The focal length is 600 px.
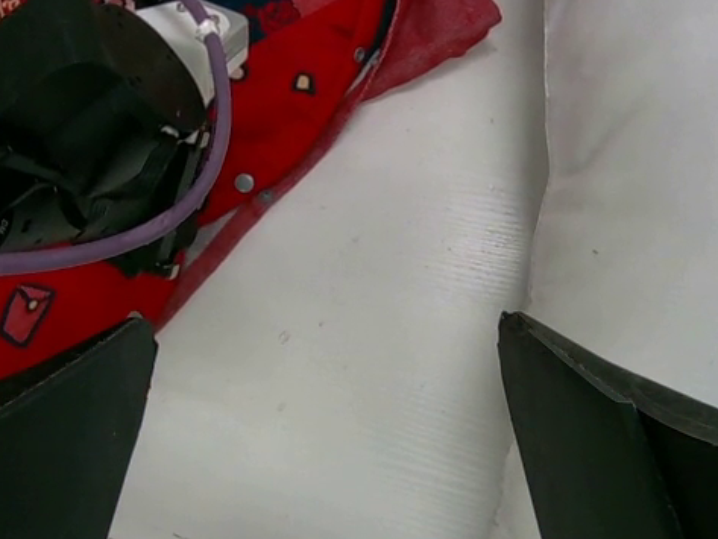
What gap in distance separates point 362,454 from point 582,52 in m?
0.267

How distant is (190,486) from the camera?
395mm

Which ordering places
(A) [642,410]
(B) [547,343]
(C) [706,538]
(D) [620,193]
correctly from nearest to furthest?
1. (C) [706,538]
2. (A) [642,410]
3. (B) [547,343]
4. (D) [620,193]

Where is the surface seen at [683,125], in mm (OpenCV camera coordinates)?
(138, -62, 255)

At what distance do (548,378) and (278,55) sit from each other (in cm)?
38.2

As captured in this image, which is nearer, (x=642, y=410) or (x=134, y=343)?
(x=642, y=410)

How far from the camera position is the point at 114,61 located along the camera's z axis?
0.200 m

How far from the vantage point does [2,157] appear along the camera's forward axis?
19.8cm

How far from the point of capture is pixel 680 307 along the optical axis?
0.785 feet

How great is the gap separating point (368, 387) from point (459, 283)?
9.2 cm

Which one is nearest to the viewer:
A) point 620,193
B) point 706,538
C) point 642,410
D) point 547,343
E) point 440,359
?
point 706,538

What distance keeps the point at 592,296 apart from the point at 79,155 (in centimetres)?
22.0

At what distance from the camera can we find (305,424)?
15.53 inches

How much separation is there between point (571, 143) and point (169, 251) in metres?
0.224

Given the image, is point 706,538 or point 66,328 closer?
point 706,538

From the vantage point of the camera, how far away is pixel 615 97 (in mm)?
284

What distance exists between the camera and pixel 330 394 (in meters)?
0.397

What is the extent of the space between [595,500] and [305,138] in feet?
1.216

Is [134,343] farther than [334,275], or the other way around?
[334,275]

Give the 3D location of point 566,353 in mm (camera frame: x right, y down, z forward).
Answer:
(39, 16, 113)

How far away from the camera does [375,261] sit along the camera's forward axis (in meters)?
0.415

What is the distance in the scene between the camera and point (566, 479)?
106mm

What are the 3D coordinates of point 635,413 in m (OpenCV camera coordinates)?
(0.039, 0.020, 0.085)
